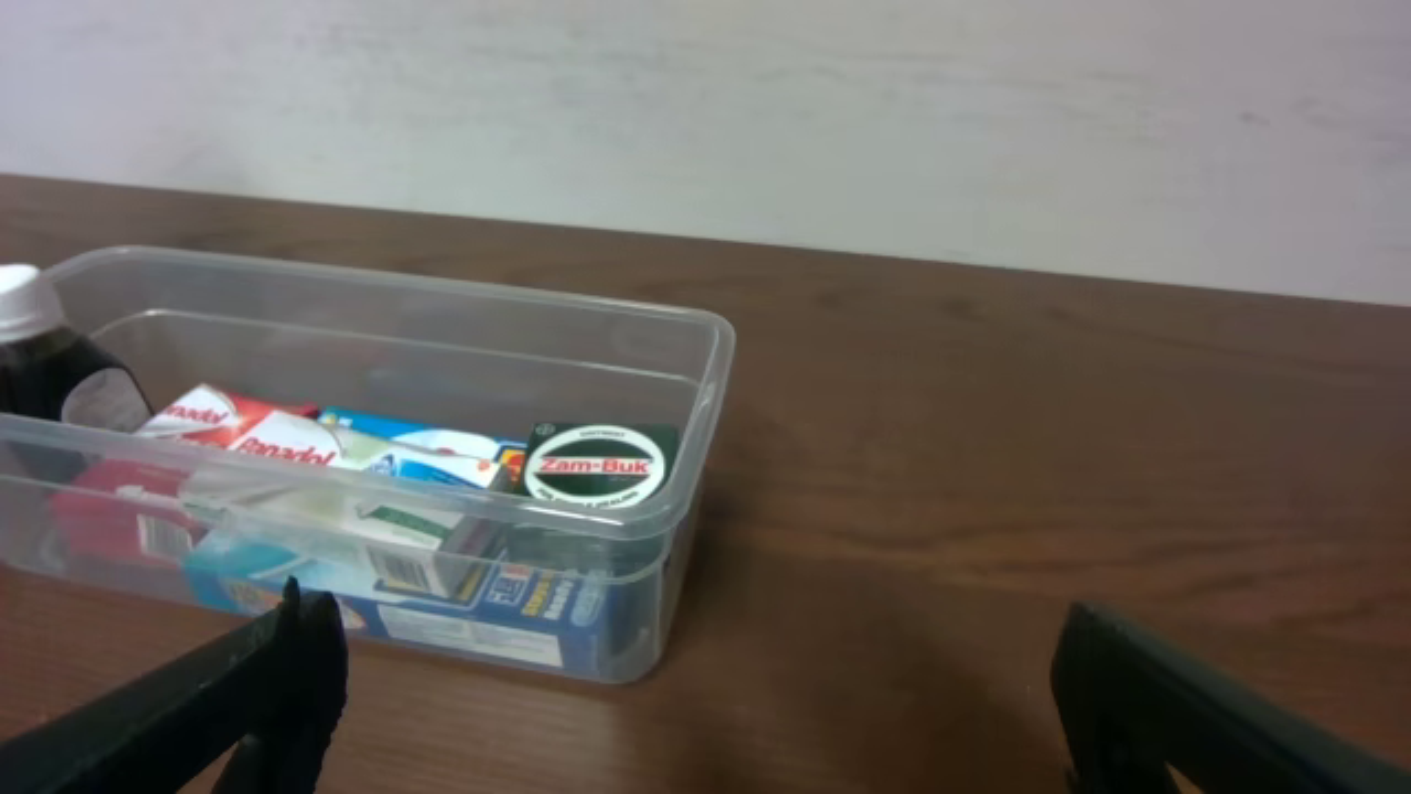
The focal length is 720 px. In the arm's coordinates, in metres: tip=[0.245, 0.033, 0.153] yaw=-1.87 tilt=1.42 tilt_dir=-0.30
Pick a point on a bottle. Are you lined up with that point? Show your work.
Bottle: pixel (67, 384)
Spot straight below the gripper: below the image
Offset right in the image ≈ -0.271 m
Offset up in the image ≈ 0.194 m
Image right, in the arm's axes = (cos(yaw), sin(yaw)) = (cos(-1.87), sin(-1.87)) = (-0.295, -0.956)
Image up, in the arm's axes = (-sin(yaw), cos(yaw)) = (0.956, -0.295)
Move = offset right * image right + offset up * image up = -0.271 * (-0.295, -0.956) + 0.194 * (0.956, -0.295) = (0.265, 0.202) m
Target = tip + move = (0.245, 0.033) + (0.265, 0.202) = (0.510, 0.235) m
Distance to move = sqrt(0.265^2 + 0.202^2) = 0.333 m
Lined up (within 0.02 m)? 0.333 >= 0.02, so no
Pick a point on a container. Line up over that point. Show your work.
Container: pixel (488, 360)
Spot straight below the gripper: below the image
Offset right in the image ≈ -0.105 m
Offset up in the image ≈ 0.239 m
Image right, in the arm's axes = (cos(yaw), sin(yaw)) = (cos(-1.87), sin(-1.87)) = (-0.295, -0.956)
Image up, in the arm's axes = (-sin(yaw), cos(yaw)) = (0.956, -0.295)
Move = offset right * image right + offset up * image up = -0.105 * (-0.295, -0.956) + 0.239 * (0.956, -0.295) = (0.259, 0.030) m
Target = tip + move = (0.245, 0.033) + (0.259, 0.030) = (0.504, 0.063) m
Distance to move = sqrt(0.259^2 + 0.030^2) = 0.261 m
Lined up already (within 0.02 m)? 0.261 >= 0.02, so no
